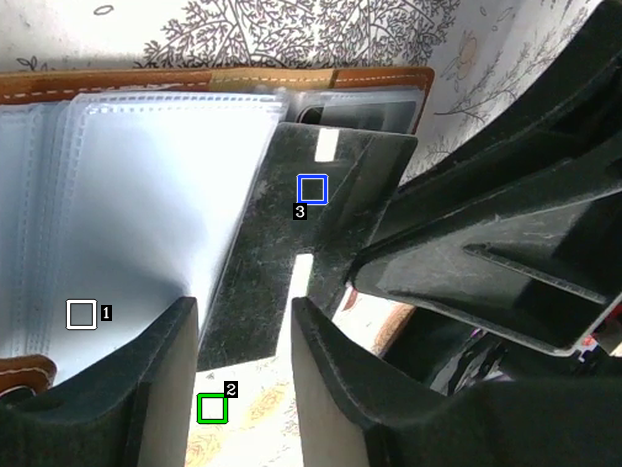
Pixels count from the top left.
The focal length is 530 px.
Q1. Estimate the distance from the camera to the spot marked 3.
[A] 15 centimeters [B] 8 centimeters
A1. A

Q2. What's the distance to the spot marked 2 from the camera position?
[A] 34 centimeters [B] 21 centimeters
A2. B

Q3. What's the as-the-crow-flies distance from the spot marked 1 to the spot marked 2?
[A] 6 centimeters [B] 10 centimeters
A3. B

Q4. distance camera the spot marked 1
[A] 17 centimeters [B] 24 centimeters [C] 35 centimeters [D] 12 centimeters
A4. D

